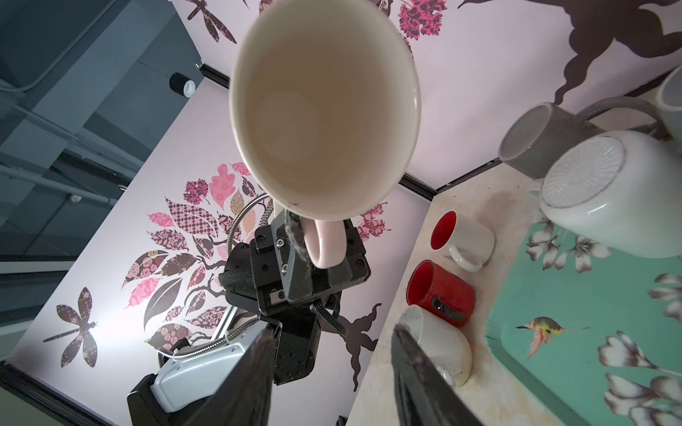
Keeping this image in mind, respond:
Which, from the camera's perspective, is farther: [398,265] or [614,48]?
[398,265]

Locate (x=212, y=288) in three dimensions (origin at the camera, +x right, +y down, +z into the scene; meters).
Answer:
(-0.387, 0.252, 0.770)

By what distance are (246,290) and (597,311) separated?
374 millimetres

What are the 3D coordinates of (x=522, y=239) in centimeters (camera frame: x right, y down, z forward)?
(30.8, 5.2, 38.6)

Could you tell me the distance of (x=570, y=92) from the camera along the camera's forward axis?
15.45 inches

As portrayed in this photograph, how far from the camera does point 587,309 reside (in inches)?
10.11

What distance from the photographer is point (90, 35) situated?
1666 mm

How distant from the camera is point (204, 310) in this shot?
755 mm

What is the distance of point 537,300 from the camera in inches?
12.41

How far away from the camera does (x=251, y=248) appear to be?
0.236m

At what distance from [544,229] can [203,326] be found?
34.54 inches

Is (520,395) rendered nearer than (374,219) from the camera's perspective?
Yes

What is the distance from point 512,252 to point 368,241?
1.565ft

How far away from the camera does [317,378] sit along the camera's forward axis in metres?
0.749

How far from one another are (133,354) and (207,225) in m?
0.403

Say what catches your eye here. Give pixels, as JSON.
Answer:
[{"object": "handle", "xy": [327, 246]}]

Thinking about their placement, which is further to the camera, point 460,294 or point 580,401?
point 460,294

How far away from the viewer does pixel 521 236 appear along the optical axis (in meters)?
0.391
